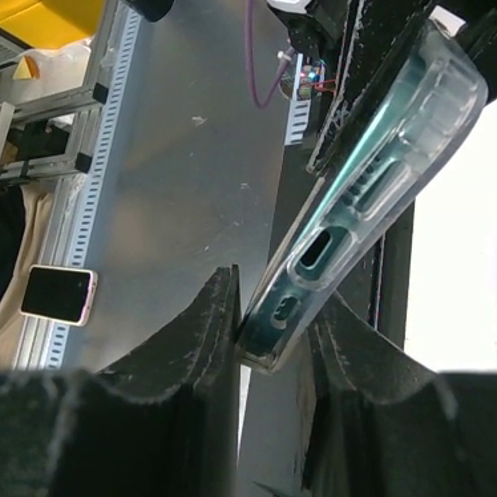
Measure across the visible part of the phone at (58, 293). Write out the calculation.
Physical size ≈ 7.4 cm
Opposite edges: (53, 321), (64, 269)
Size in pixels = √((64 - 53)² + (321 - 269)²) = 53 px
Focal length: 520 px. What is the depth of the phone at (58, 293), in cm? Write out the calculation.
Distance from the camera = focal length · physical size / size in pixels = 520 · 7.4 / 53 = 72.6 cm
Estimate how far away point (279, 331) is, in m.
0.110
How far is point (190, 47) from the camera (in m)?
0.743
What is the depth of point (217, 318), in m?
0.101
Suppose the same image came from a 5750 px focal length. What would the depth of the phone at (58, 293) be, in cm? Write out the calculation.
Distance from the camera = focal length · physical size / size in pixels = 5750 · 7.4 / 53 = 802.8 cm
